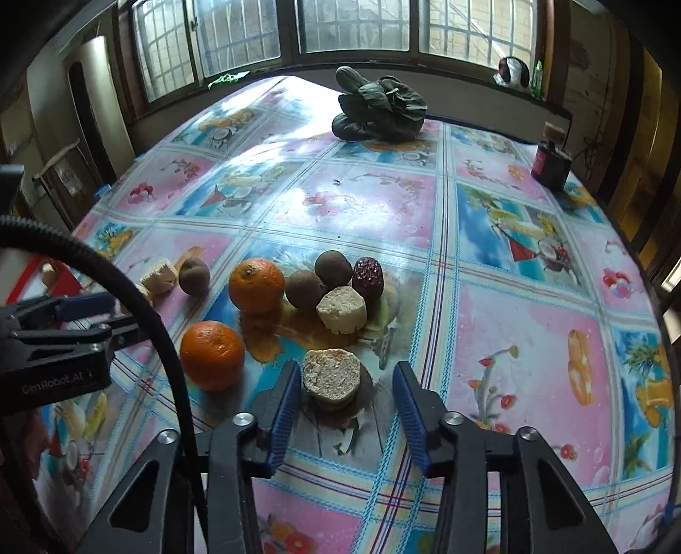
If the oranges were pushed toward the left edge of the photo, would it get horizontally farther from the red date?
yes
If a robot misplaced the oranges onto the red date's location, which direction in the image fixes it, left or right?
left
